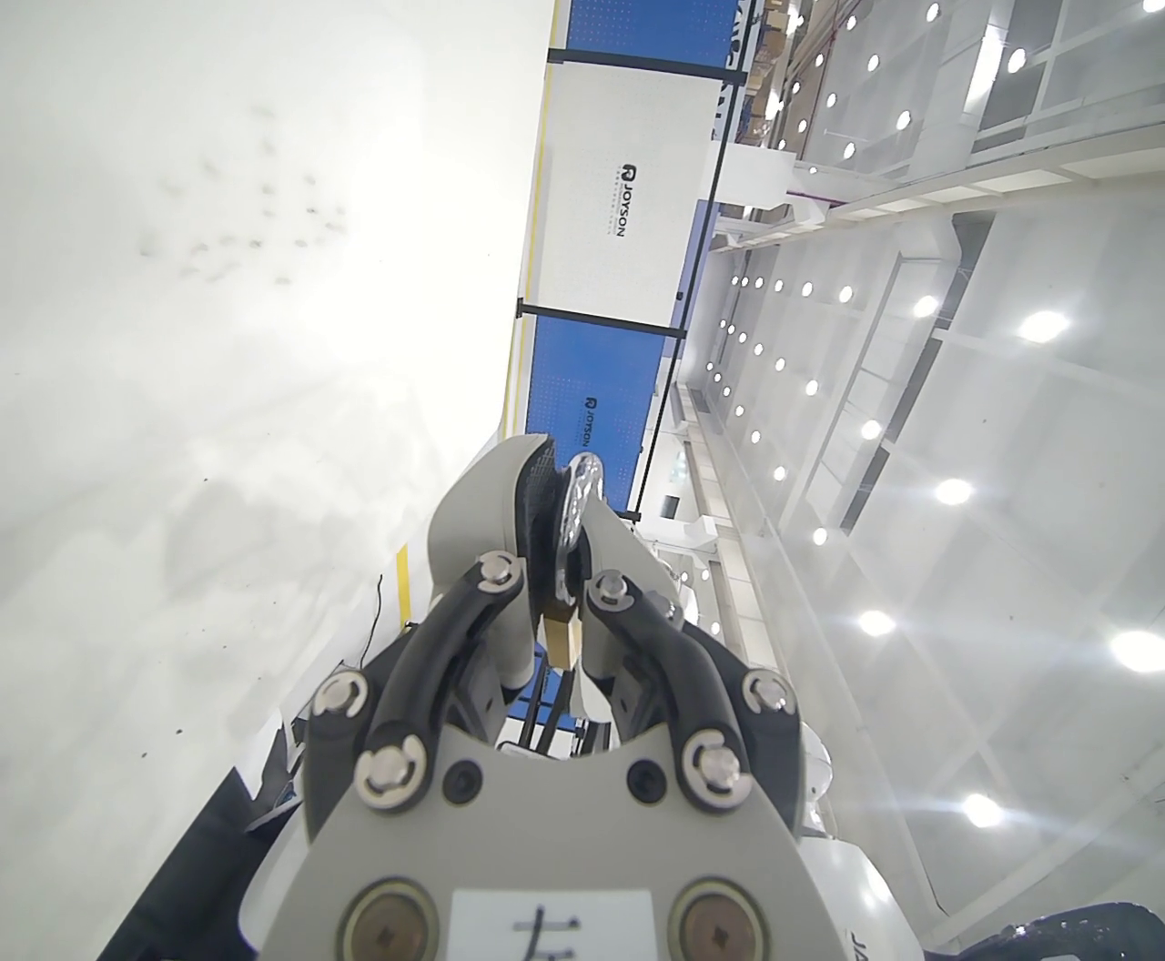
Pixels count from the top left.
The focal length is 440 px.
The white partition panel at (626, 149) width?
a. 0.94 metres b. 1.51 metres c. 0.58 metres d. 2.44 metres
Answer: a
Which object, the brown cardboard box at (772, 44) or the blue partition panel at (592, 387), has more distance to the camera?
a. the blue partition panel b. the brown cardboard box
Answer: b
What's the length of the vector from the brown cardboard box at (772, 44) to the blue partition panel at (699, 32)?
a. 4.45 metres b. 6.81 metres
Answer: b
